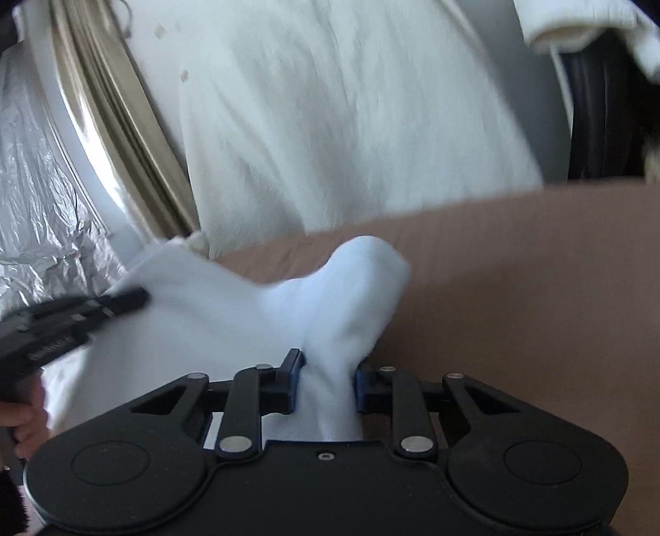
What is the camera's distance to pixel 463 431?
2.54 inches

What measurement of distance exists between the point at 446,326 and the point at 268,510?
0.246 m

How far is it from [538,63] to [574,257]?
1.570ft

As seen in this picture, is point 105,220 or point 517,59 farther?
point 105,220

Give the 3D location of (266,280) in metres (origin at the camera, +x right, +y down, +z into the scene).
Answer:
(-0.092, -0.006, 0.490)

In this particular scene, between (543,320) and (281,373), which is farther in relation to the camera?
(543,320)

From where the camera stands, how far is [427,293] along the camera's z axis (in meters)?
0.302

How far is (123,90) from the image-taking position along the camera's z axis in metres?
0.712

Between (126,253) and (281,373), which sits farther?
(126,253)

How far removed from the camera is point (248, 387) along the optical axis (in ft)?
0.278

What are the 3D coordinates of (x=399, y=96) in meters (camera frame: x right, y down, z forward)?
(0.153, -0.380, 0.526)

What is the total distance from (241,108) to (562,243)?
67.3cm

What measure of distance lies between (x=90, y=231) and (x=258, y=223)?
33.81 inches

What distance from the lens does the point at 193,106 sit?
67.1 cm

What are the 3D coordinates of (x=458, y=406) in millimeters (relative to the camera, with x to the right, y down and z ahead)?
(36, 33, 72)

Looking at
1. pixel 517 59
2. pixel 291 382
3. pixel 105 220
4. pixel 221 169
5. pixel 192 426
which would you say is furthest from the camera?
pixel 105 220

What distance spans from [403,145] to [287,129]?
24.4cm

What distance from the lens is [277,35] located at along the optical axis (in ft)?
1.721

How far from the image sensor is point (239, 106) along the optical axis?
603 millimetres

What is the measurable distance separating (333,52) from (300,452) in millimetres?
710

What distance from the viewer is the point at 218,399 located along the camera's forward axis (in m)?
0.087

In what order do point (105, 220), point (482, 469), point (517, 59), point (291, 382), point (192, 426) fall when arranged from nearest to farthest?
point (482, 469) → point (192, 426) → point (291, 382) → point (517, 59) → point (105, 220)

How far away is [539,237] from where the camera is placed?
0.304 metres
